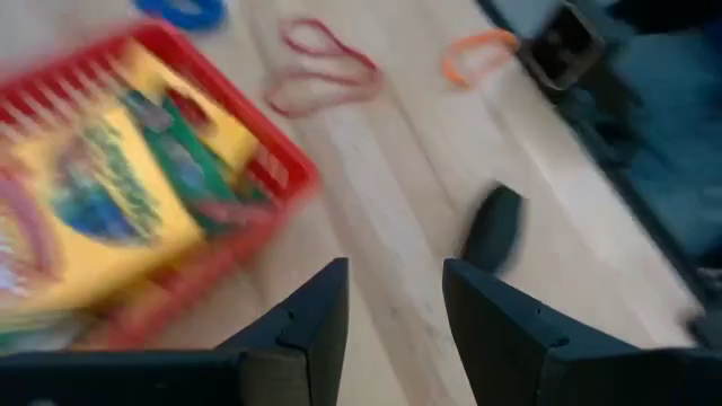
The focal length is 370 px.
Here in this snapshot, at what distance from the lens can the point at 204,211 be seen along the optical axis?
0.480ft

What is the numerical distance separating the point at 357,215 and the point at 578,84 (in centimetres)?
17.8

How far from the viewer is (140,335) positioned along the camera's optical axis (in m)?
0.12

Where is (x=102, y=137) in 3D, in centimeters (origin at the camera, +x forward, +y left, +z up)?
(14.5, 10.5, 2.8)

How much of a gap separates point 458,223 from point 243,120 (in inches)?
5.05

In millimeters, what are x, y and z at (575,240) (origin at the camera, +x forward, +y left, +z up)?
(218, -127, -21)

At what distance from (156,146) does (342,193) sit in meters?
0.10

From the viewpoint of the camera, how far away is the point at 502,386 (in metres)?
0.07

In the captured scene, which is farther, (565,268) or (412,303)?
(565,268)

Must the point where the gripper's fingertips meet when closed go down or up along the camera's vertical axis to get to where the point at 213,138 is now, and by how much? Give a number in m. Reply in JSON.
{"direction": "up", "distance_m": 0.049}

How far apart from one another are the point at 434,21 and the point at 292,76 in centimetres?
12.4

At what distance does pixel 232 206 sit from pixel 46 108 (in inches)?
3.54

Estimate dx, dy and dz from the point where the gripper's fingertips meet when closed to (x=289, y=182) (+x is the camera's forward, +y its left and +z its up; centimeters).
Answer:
(4.6, 4.2, 2.9)

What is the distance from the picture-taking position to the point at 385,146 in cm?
22.5

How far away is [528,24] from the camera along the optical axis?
0.29m

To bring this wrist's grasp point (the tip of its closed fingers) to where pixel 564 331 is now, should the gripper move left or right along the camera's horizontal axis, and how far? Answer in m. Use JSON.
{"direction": "right", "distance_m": 0.025}

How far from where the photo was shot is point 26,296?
12.0 centimetres

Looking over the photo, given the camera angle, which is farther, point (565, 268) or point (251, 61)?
point (251, 61)

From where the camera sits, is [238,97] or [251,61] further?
[251,61]

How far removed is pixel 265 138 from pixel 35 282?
0.306 feet

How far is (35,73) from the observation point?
144 millimetres

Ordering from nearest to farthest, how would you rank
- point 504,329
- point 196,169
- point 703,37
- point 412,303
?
point 504,329
point 196,169
point 412,303
point 703,37

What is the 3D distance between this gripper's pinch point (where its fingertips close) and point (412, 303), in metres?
0.09

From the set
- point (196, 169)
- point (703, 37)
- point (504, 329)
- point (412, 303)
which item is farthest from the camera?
point (703, 37)

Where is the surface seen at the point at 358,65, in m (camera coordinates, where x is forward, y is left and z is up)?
(0.248, 0.004, 0.096)

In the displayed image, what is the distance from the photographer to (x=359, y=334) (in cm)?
17.7

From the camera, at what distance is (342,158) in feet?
0.71
